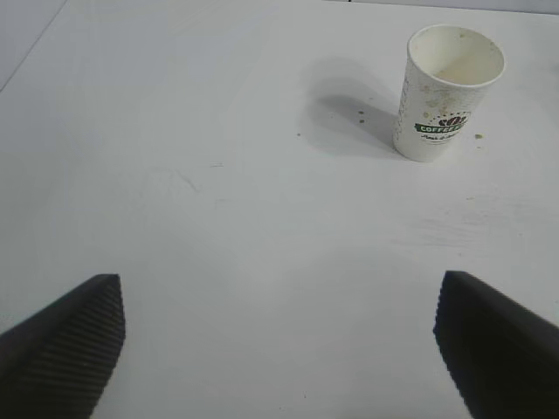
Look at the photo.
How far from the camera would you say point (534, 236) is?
0.421 metres.

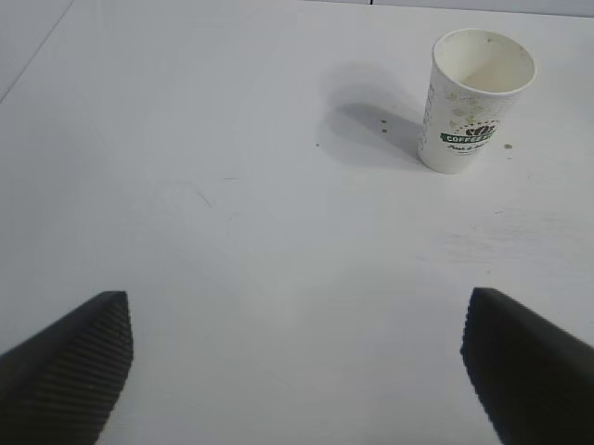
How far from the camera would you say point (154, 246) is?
0.425 metres.

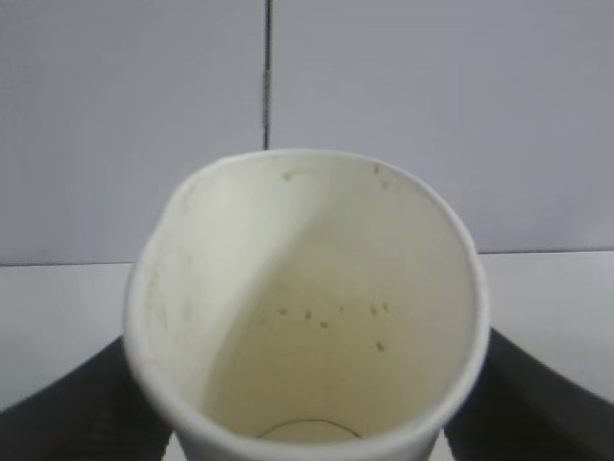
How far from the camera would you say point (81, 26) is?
0.334 metres.

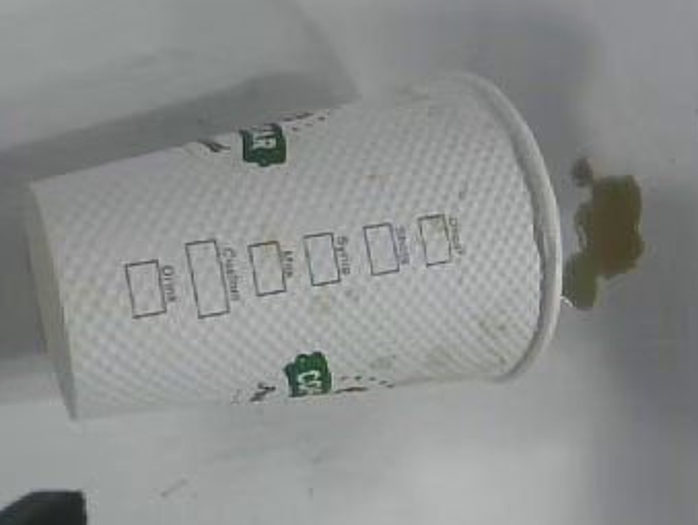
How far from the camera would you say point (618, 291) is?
0.410 metres.

